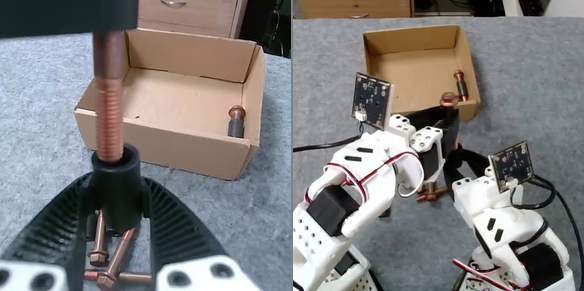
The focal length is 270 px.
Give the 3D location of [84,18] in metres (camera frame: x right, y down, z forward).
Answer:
(-0.017, -0.035, 0.076)

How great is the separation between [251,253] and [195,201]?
2.71 inches

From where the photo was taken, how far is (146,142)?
0.299m

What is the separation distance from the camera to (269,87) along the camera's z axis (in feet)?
1.336

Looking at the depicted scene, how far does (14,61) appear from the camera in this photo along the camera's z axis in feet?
1.580

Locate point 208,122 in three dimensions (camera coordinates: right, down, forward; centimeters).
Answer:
(8.3, -3.0, 36.4)

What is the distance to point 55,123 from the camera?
377mm

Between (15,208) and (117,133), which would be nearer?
(117,133)

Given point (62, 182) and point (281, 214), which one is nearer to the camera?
point (281, 214)

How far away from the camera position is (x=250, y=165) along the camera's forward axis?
12.72 inches

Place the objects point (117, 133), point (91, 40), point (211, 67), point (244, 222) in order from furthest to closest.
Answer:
point (91, 40) > point (211, 67) > point (244, 222) > point (117, 133)

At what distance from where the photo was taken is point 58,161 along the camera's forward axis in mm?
331

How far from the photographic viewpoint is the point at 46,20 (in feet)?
0.241

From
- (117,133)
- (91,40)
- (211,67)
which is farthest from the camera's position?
(91,40)

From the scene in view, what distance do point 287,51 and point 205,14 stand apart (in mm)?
613

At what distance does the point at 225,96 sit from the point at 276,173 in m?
0.134

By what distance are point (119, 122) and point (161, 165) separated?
22.6cm

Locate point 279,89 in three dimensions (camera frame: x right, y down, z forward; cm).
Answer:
(19.3, -8.0, 40.2)

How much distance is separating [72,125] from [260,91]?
0.780ft

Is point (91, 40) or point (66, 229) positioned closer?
point (66, 229)

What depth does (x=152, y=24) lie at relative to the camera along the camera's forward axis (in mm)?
1140

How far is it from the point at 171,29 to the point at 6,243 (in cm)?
105.9

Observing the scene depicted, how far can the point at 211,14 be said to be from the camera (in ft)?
3.431
